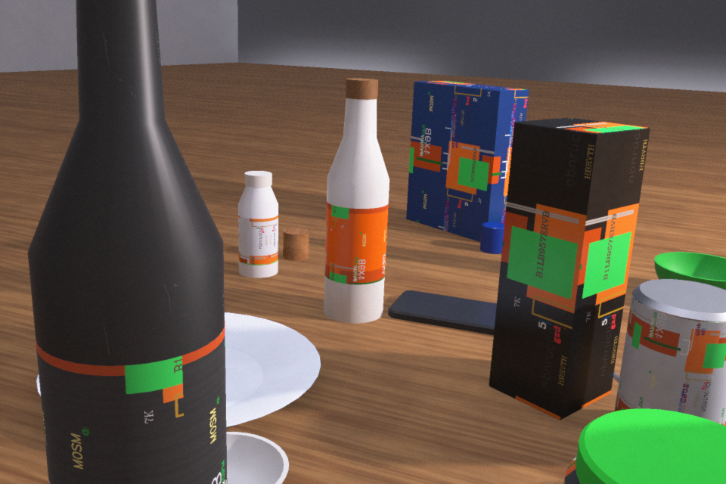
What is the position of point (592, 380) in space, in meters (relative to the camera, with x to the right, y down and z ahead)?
(0.177, 0.107, 0.561)

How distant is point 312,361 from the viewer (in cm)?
58.6

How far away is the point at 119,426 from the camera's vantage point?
278 mm

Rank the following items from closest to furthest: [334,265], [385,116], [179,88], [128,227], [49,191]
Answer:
[128,227], [334,265], [49,191], [385,116], [179,88]

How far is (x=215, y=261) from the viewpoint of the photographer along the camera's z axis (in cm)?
29.0

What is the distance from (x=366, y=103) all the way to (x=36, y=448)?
0.390 m

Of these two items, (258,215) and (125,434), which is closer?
(125,434)

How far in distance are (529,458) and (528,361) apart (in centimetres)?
8.6

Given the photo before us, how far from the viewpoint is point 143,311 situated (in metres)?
0.268

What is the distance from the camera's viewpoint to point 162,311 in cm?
27.2

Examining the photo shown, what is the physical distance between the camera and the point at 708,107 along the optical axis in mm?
3382

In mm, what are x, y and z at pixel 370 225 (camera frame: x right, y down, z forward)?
(7, -15, 684)

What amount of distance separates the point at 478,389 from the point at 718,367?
0.183 meters

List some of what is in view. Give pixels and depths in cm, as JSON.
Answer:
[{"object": "bottle", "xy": [357, 213], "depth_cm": 67.8}]

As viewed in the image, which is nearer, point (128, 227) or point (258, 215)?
point (128, 227)

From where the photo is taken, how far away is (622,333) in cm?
71.1

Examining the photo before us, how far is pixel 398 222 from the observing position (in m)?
1.091

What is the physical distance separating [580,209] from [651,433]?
225 mm
